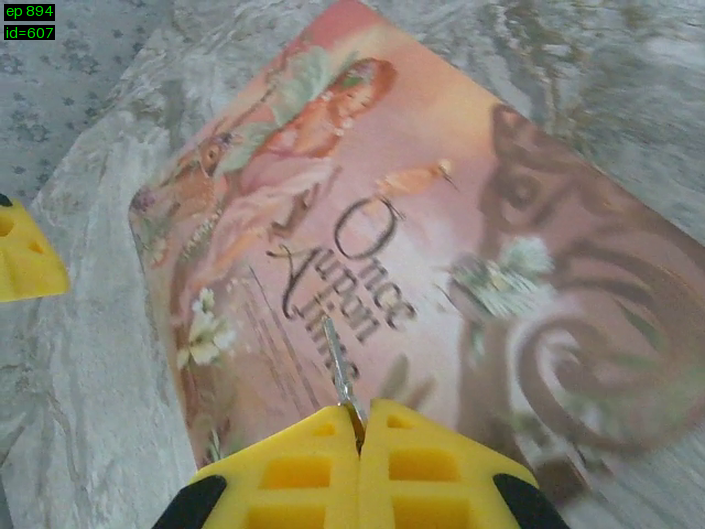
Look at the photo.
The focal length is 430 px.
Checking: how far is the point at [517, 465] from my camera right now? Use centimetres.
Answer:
Roughly 6.6 cm
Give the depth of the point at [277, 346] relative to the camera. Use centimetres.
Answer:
Roughly 16.8 cm
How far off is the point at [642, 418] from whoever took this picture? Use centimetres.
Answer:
Roughly 10.5 cm
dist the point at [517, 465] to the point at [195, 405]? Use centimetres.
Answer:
Roughly 14.7 cm
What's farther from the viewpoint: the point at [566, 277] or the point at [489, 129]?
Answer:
The point at [489, 129]
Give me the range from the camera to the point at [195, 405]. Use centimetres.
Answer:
Roughly 17.8 cm
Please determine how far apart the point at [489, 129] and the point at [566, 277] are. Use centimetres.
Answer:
Roughly 6.3 cm
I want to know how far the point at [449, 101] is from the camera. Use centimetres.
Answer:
Roughly 17.0 cm
